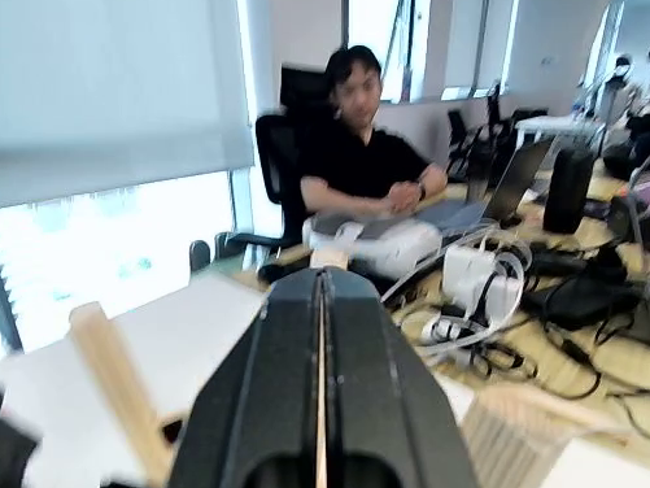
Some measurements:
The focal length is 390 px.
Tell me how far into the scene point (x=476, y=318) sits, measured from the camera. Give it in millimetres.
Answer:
around 591 mm
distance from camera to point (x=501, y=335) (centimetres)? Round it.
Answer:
around 62 cm
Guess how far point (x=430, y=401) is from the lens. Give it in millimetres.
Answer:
around 62 mm
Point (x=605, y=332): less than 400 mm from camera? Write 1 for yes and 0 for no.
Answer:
0
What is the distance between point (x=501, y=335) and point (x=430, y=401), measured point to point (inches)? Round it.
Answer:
around 25 in
